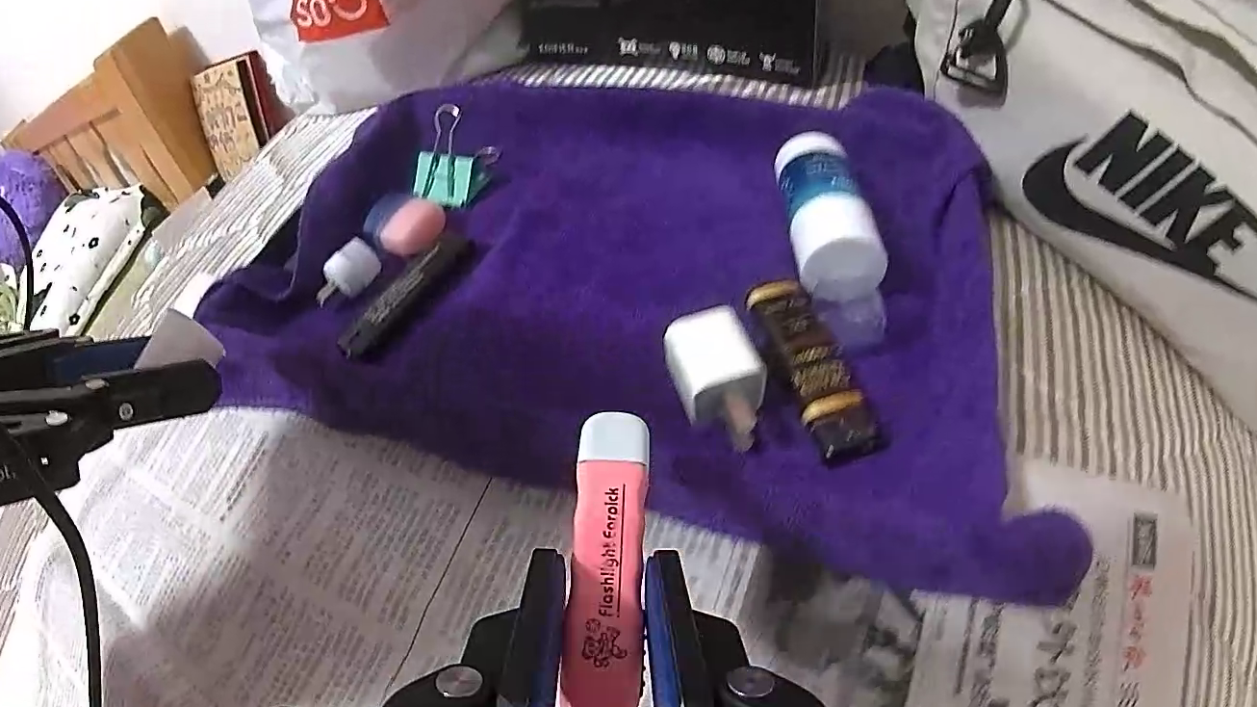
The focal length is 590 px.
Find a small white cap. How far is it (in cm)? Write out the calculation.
Pixel: (611, 437)
Edges: (581, 436), (649, 440)
Size in pixels = √((649 - 581)² + (440 - 436)²) = 68 px
Real size ≈ 1.5 cm
Distance from the camera = focal length × real size / size in pixels = 590 × 1.5 / 68 = 13.0 cm
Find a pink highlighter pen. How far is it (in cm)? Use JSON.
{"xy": [601, 660], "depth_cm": 11.1}
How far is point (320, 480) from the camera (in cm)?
22.8
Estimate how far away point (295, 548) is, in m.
0.212
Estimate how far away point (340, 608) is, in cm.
19.6
